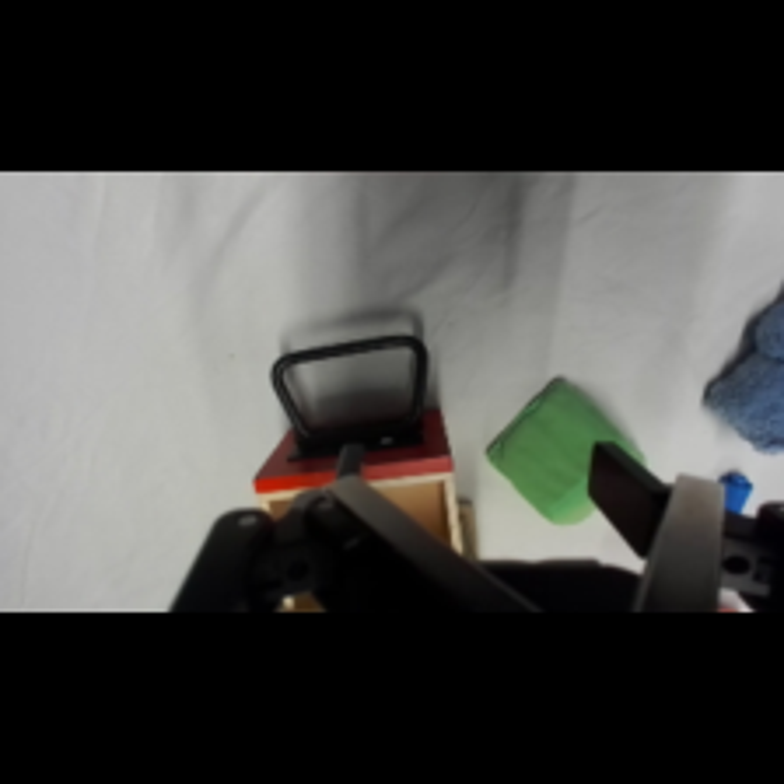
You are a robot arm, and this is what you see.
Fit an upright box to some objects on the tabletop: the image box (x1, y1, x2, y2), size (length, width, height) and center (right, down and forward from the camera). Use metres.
- green cloth block: [486, 378, 644, 525], [0.083, 0.073, 0.047], [0.125, 0.044, 0.312] m

